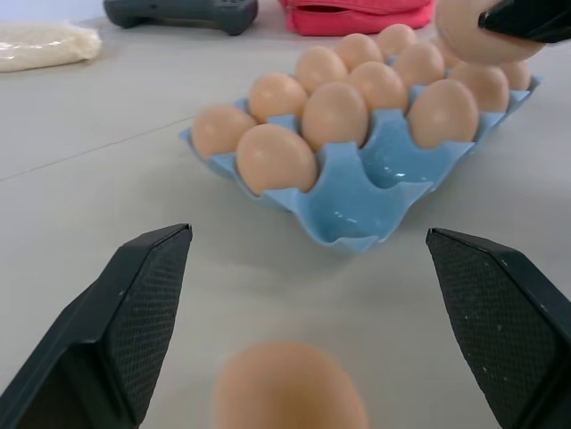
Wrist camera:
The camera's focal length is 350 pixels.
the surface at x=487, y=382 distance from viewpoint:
3 inches
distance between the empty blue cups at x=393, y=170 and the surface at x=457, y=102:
2 inches
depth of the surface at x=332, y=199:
7 inches
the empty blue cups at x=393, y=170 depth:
8 inches
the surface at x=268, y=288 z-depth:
6 inches
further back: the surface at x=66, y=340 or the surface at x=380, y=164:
the surface at x=380, y=164
